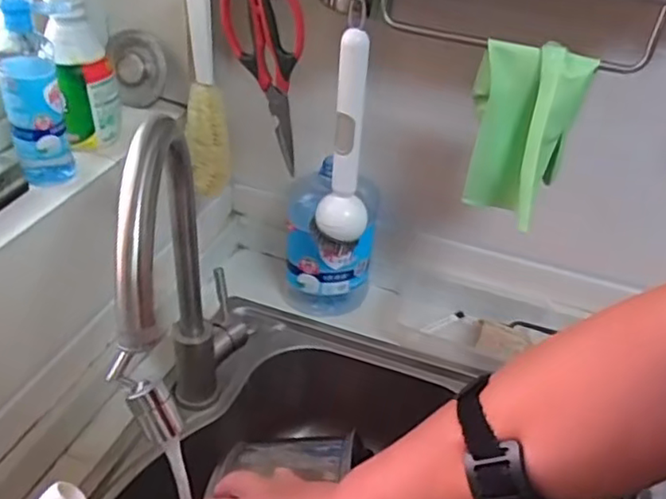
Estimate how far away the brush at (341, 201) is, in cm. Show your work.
Edges: (349, 28), (346, 243)
Real span across the view ~ 22.9 cm
Span in pixels = sqrt((349 - 346)**2 + (243 - 28)**2) = 215 px
Focal length ~ 630 px
Distance = focal length * real span / span in pixels = 630 * 22.9 / 215 = 67.1 cm
